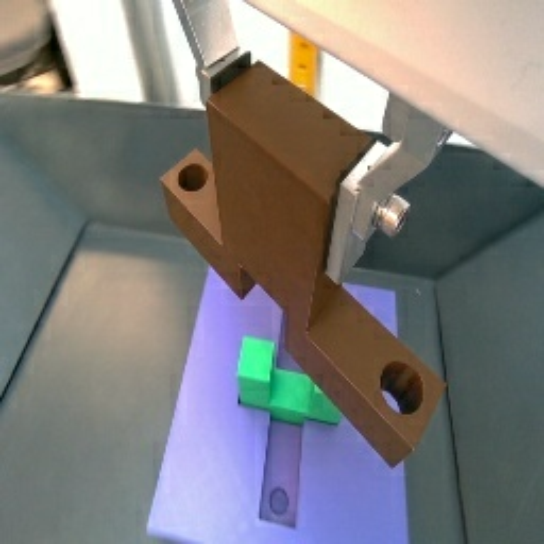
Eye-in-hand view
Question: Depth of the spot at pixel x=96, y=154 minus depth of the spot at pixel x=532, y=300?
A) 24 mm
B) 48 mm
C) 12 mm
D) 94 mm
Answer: D)

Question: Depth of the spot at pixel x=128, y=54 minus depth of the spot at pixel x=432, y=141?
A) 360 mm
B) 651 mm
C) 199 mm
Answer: A)

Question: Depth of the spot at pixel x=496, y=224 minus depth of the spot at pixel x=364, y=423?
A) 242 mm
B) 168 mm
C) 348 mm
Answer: A)

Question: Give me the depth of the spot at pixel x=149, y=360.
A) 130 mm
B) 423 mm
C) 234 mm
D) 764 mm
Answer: B)

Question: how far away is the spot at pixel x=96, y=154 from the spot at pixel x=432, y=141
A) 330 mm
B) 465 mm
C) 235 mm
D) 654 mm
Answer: B)

